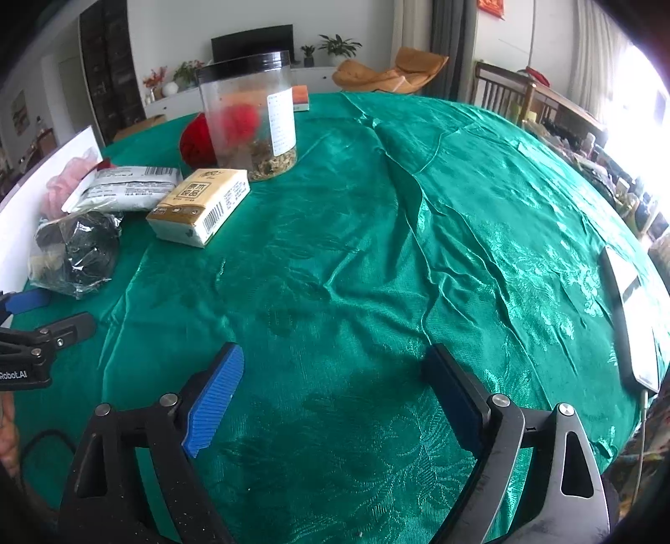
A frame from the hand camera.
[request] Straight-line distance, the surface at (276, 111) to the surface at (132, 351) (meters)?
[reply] approx. 0.208 metres
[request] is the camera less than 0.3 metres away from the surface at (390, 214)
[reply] yep
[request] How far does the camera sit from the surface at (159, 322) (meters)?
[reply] approx. 0.129 metres
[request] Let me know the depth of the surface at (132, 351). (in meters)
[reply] approx. 0.115 metres
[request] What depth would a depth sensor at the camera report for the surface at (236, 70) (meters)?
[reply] approx. 0.142 metres
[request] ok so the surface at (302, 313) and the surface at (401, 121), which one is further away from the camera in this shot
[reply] the surface at (401, 121)
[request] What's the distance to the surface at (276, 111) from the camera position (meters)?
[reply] approx. 0.182 metres
